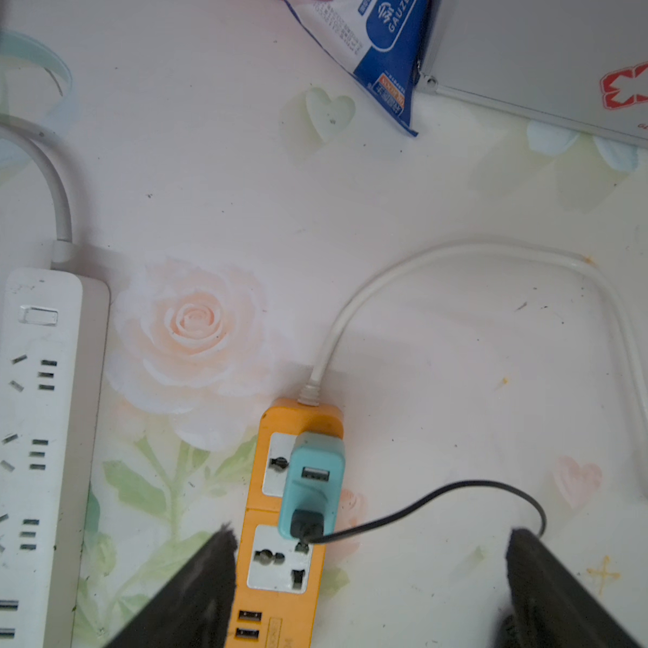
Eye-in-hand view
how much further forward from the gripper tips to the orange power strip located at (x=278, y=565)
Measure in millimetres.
71
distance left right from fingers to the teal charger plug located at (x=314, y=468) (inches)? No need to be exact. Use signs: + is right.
-1
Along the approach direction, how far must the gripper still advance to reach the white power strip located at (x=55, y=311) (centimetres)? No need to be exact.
13
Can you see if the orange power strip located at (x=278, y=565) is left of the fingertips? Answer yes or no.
yes
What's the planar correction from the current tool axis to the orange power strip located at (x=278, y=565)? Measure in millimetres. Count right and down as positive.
[-55, 116]
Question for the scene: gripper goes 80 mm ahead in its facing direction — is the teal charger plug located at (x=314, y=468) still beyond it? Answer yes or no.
no
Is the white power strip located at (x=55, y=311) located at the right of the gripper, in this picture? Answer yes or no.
no
